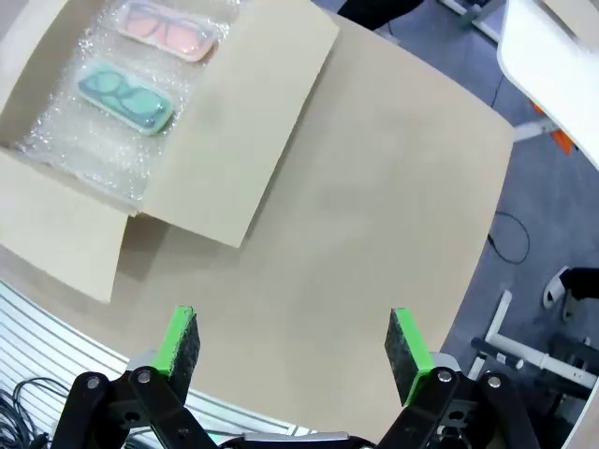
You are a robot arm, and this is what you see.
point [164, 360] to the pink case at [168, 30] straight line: 45.6 centimetres
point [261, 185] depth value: 40.2 centimetres
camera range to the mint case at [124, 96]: 39.3 centimetres
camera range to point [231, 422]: 59.2 centimetres
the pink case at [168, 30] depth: 39.0 centimetres
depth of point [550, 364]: 99.3 centimetres
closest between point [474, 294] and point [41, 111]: point [41, 111]
